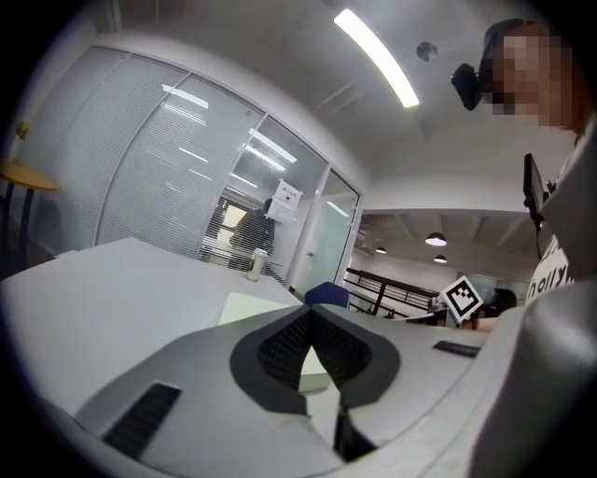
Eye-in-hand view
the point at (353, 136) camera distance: 210.2 centimeters
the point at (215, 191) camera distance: 111.2 centimeters
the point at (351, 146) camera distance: 208.2 centimeters
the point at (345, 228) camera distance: 229.4 centimeters
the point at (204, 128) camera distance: 94.5 centimeters
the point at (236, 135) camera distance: 113.1 centimeters
